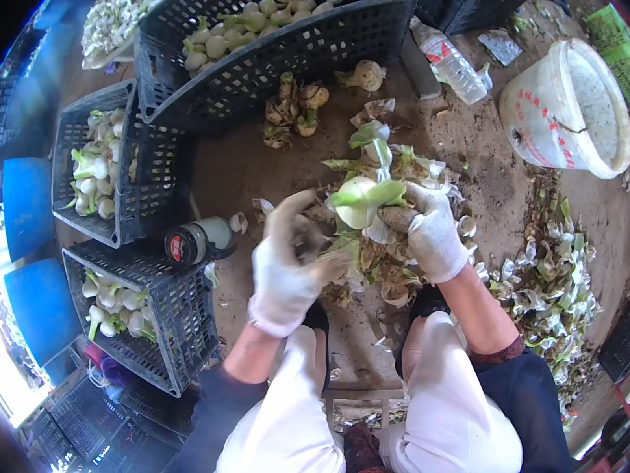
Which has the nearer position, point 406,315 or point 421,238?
point 421,238

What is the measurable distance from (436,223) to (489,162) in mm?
350

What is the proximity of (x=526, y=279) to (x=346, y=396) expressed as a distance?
1.895ft

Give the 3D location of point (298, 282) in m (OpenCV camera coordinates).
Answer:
(-0.016, 0.042, 0.226)

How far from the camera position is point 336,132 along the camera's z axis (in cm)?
45.1

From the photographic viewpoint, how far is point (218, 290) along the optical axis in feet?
1.902

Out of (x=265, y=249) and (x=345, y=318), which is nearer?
(x=265, y=249)

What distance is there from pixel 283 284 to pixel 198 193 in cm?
41.4

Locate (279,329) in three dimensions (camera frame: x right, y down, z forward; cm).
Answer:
(-3.8, 9.9, 24.5)

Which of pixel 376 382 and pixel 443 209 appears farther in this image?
pixel 376 382

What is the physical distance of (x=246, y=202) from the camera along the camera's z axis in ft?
1.688

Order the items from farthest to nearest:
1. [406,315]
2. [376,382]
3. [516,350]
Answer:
1. [376,382]
2. [406,315]
3. [516,350]

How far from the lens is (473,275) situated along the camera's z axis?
0.739ft

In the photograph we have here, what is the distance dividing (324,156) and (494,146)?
0.378 m

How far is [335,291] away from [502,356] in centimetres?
35.1

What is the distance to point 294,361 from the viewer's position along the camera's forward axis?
30.3cm

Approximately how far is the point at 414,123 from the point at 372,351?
52.8cm

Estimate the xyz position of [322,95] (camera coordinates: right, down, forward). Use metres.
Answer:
(0.010, -0.257, 0.391)

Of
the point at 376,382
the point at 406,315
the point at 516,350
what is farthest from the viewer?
the point at 376,382

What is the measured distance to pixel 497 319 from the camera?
0.722 feet

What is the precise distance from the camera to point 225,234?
0.493m

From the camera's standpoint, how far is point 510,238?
434 millimetres

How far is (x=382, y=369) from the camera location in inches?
21.82
